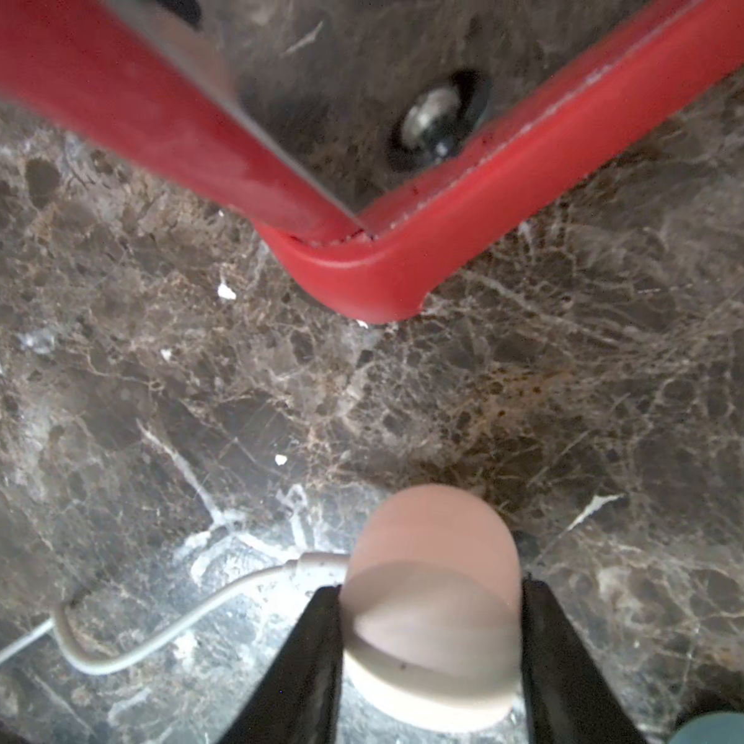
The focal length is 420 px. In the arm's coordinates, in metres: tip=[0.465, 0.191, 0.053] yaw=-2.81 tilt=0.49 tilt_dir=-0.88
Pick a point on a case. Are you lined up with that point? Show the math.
Case: at (434, 645)
Spot straight below the gripper: (434, 607)
Offset right in the image ≈ 0.002 m
Offset up in the image ≈ 0.000 m
Image right, in the arm's axes = (cos(yaw), sin(yaw)) = (cos(-2.81), sin(-2.81)) = (-0.946, -0.326)
Image up, in the arm's axes = (-sin(yaw), cos(yaw)) = (0.326, -0.946)
Move = offset right * image right + offset up * image up = 0.002 * (-0.946, -0.326) + 0.000 * (0.326, -0.946) = (-0.002, -0.001) m
Goal = tip + move = (0.465, 0.191) + (-0.002, -0.001) = (0.463, 0.190) m
Length of the move = sqrt((-0.002)^2 + (-0.001)^2) = 0.002 m
Lined up (within 0.02 m)? 0.002 < 0.02, so yes
